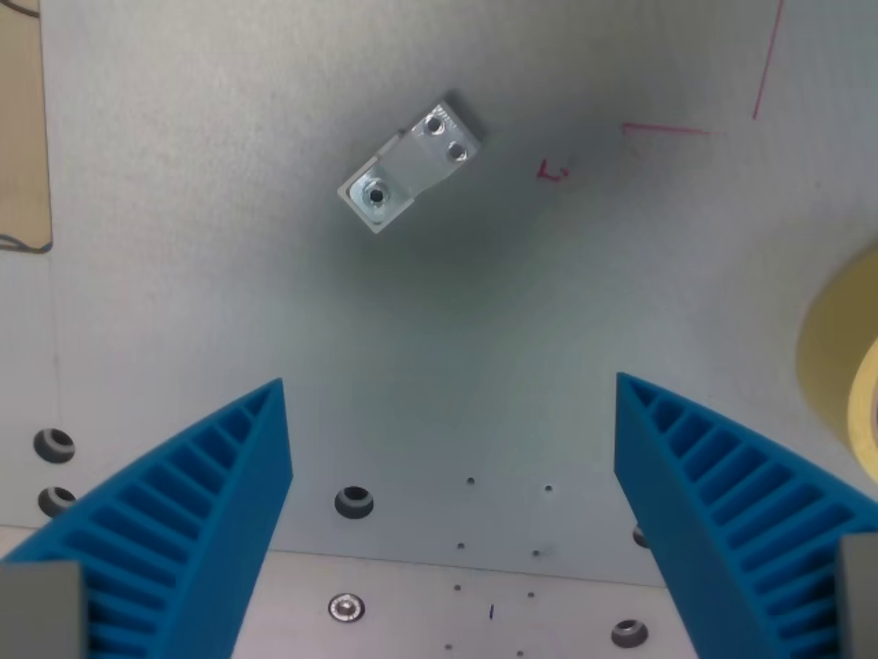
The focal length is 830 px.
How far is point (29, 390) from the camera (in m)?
0.362
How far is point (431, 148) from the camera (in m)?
0.294
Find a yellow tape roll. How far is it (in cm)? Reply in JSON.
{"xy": [844, 349], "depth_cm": 33.3}
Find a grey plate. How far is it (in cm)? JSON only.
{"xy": [453, 330], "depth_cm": 35.3}
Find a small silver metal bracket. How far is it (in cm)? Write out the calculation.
Location: (409, 164)
Opposite edges: (354, 210), (463, 122)
Apparent size = √((463 − 354)² + (210 − 122)²) = 140 px
Actual size ≈ 5.2 cm
Distance = focal length × actual size / apparent size = 830 × 5.2 / 140 = 30.8 cm
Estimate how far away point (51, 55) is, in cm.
30.8
